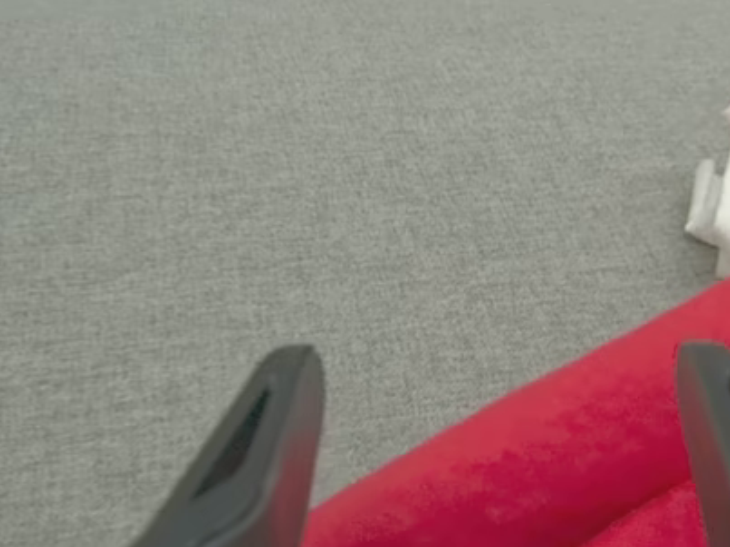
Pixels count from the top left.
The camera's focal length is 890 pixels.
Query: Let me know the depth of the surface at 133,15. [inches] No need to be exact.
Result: About 12in
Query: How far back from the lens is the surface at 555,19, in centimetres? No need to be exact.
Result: About 31cm
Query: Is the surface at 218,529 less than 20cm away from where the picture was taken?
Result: Yep
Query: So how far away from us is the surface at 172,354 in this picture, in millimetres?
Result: About 191mm
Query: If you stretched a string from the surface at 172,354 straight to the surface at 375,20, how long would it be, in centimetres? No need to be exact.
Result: About 16cm
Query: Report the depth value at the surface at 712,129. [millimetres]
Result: About 248mm
